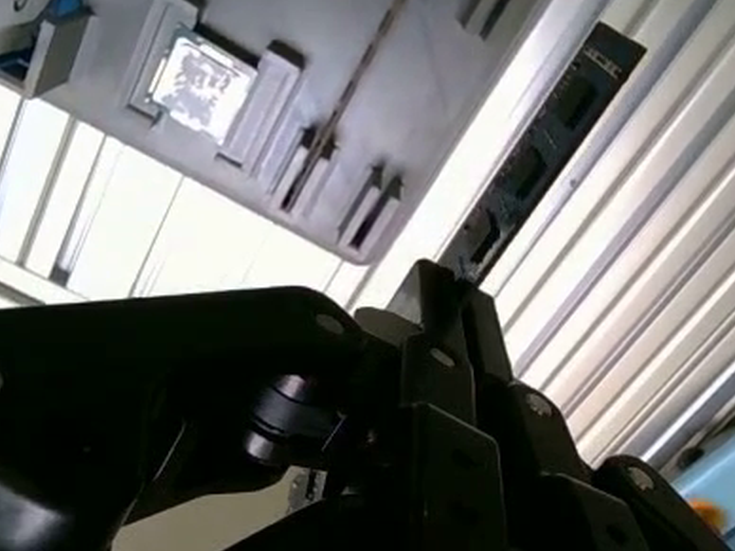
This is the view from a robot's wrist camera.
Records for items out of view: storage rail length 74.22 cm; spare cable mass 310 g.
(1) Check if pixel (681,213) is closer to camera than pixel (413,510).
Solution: Nope
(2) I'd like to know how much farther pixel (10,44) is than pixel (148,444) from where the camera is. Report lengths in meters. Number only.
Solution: 0.222
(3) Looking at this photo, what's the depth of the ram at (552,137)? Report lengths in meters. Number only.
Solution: 0.145
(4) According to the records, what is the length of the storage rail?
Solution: The storage rail is recorded as 74.22 cm long.
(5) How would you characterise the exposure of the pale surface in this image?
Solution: Parts of the pale surface are overexposed and appear almost pure white.
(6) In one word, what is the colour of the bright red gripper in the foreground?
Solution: Black
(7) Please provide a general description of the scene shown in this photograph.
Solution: A black robotic gripper reaches towards a narrow, dark circuit board carrying several chips, which rests on a pale, ribbed surface. A grey fixture with raised slots and a shiny square piece occupies the upper left. Part of a blue object with an orange item beside it is visible near the lower right edge.
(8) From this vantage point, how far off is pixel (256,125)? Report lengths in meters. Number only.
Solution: 0.342
